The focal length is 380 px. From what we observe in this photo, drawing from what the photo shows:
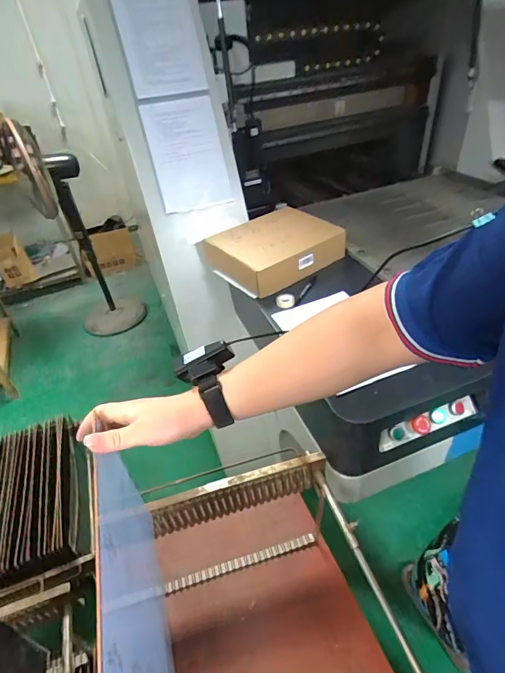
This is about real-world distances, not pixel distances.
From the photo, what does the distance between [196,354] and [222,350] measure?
33 mm

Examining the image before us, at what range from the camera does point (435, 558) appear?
0.602m

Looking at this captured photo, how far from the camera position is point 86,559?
1115 mm

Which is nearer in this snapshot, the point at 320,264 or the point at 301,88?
the point at 320,264

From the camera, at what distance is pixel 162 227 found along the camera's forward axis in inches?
47.56

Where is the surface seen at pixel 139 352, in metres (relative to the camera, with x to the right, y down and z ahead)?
(-0.671, 0.092, 2.284)

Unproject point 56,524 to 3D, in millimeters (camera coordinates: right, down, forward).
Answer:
(-604, 579, 1180)

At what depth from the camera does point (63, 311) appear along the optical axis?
2.606 m

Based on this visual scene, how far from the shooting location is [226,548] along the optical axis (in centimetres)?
82.8

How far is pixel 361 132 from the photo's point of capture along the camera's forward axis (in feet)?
5.624

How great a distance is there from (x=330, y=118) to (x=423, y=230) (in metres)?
0.742

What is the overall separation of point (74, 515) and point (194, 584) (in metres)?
0.684

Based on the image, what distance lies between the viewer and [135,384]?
7.498 feet

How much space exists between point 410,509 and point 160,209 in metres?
1.451

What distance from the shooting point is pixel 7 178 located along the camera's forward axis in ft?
7.490

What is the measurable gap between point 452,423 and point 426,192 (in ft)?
3.122

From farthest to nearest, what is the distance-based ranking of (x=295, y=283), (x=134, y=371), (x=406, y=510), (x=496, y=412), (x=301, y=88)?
(x=134, y=371)
(x=301, y=88)
(x=406, y=510)
(x=295, y=283)
(x=496, y=412)

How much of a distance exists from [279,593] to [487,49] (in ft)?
5.863

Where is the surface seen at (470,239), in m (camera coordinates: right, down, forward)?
(0.185, -0.082, 0.326)

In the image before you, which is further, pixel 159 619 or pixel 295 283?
pixel 295 283

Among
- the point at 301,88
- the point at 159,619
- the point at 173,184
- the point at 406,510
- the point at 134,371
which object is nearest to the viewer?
the point at 159,619

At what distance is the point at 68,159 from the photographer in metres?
1.891

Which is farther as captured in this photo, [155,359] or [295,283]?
[155,359]
